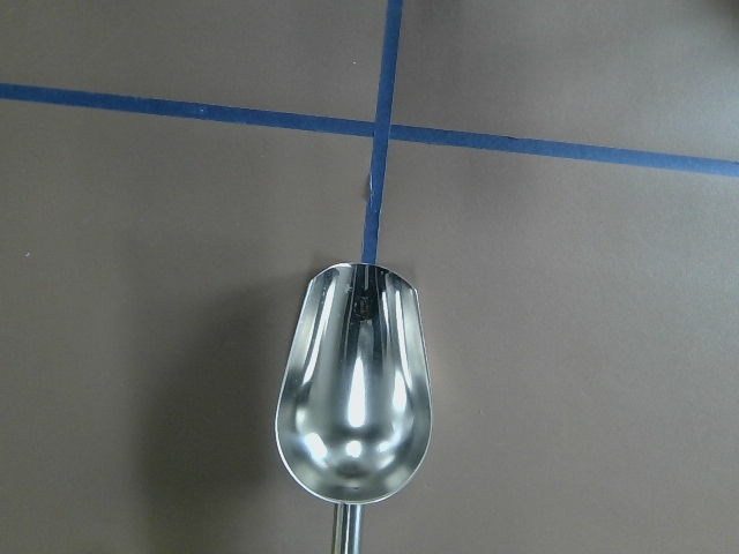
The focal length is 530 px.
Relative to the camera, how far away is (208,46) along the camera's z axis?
13.64 inches

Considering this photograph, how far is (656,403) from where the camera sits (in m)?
0.378

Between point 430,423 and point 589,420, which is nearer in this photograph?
point 430,423

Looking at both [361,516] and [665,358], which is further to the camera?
[665,358]

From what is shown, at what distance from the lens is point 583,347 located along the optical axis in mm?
373

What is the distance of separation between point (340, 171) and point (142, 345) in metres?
0.177

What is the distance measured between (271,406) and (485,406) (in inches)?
5.83

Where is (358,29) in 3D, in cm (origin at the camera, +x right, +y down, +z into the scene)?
(-0.8, -16.1, 35.0)

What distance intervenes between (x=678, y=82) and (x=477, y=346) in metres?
0.225

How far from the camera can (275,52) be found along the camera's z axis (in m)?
0.348

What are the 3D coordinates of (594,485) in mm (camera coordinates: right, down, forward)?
(159, 150, 380)

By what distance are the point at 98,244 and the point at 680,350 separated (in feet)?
1.331

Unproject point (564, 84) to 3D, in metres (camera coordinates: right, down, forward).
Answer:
(0.129, -0.128, 0.358)

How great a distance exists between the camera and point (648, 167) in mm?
365

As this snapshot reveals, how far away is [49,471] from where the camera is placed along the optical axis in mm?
363

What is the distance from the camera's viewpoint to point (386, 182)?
1.175 feet

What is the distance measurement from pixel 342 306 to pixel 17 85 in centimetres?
25.3

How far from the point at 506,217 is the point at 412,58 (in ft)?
0.403

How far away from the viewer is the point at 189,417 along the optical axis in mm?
364

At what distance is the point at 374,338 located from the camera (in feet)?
1.141

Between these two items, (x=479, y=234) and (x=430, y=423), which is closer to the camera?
(x=430, y=423)
